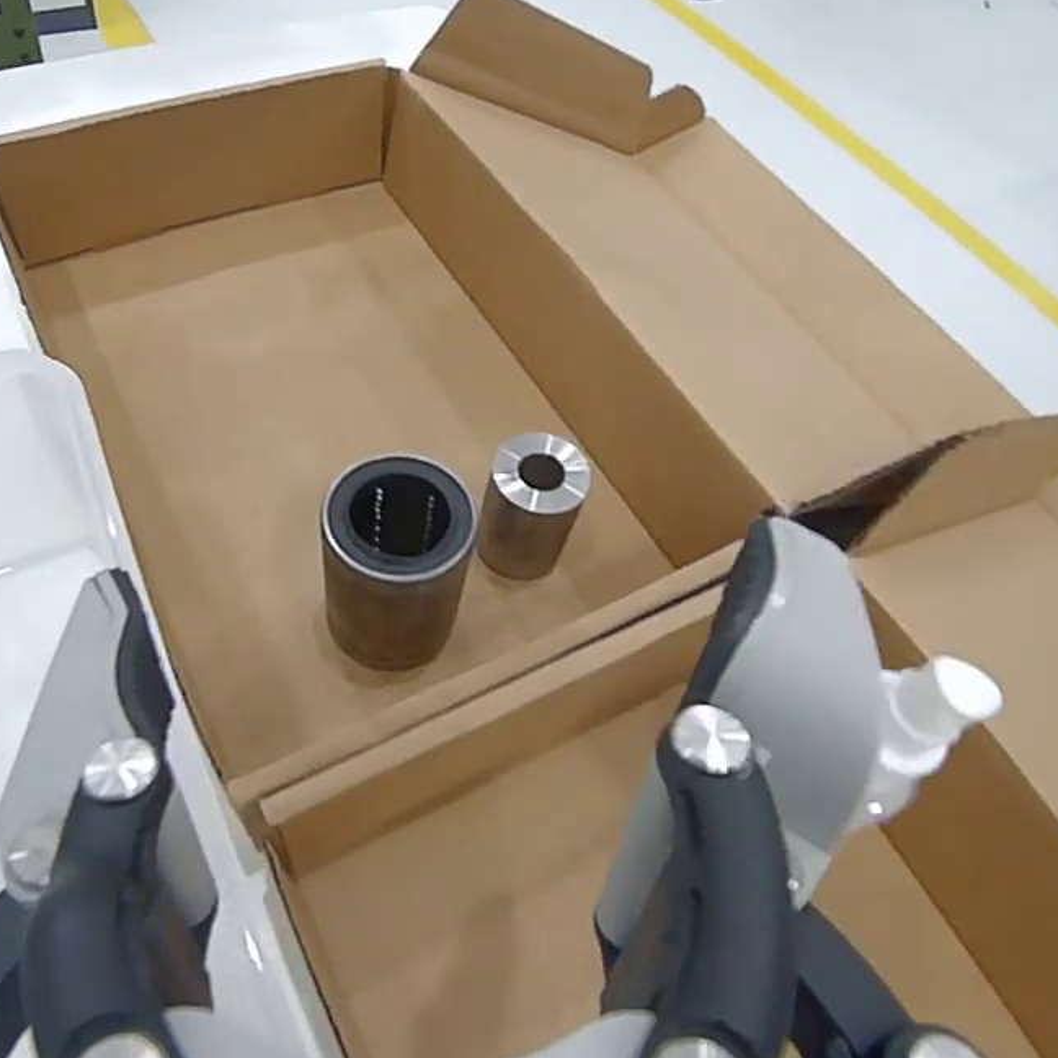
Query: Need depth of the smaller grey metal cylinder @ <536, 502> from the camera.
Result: approximately 29.1 cm
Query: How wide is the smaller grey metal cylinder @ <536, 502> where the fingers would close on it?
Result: approximately 3.6 cm
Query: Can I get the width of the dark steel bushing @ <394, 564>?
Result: approximately 4.7 cm
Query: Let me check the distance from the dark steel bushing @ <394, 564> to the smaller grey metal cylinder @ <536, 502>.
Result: approximately 6.9 cm
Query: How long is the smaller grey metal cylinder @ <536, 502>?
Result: approximately 6.1 cm
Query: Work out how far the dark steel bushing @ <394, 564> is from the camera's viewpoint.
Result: approximately 25.0 cm
